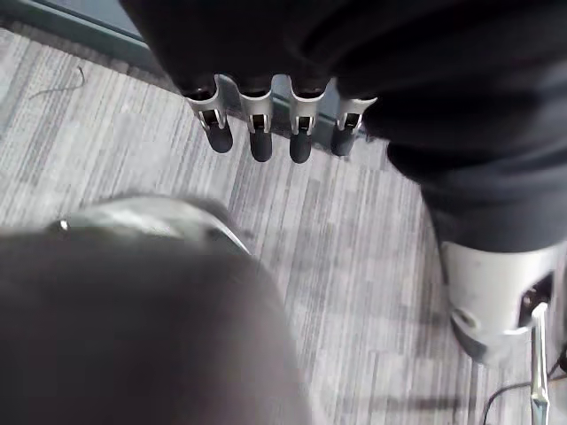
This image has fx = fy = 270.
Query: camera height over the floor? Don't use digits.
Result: fifty-nine centimetres
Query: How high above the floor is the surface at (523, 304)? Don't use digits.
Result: fifty-three centimetres
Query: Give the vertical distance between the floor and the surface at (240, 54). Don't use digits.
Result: fifty-two centimetres
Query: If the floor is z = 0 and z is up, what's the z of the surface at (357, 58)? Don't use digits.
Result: fifty-four centimetres
